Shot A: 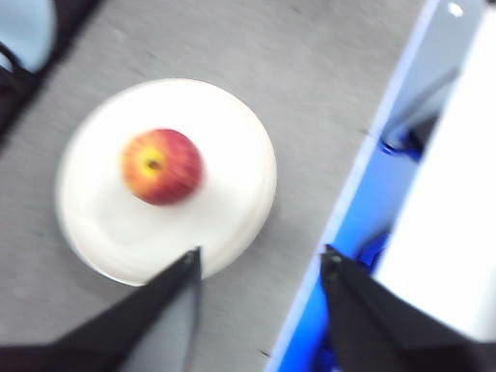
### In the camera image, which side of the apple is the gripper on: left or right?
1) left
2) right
2)

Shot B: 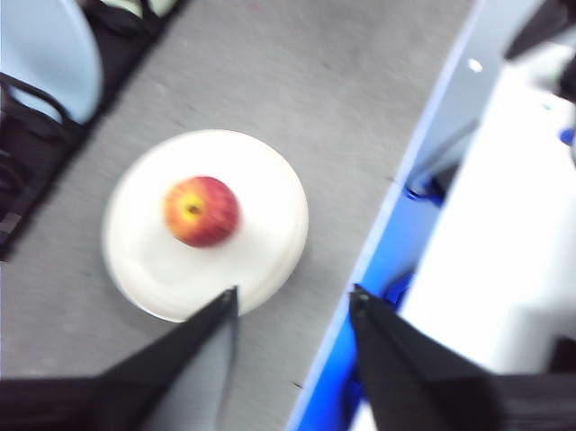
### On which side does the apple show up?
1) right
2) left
2)

